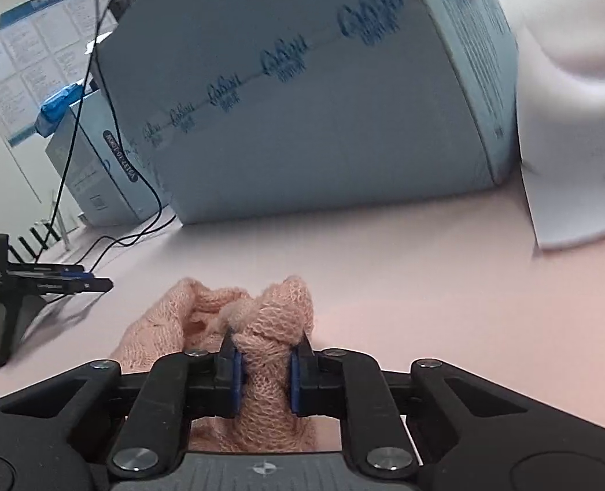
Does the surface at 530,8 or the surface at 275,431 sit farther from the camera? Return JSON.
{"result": "surface at 530,8"}
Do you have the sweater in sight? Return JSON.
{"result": true}
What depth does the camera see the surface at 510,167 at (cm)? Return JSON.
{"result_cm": 28.8}
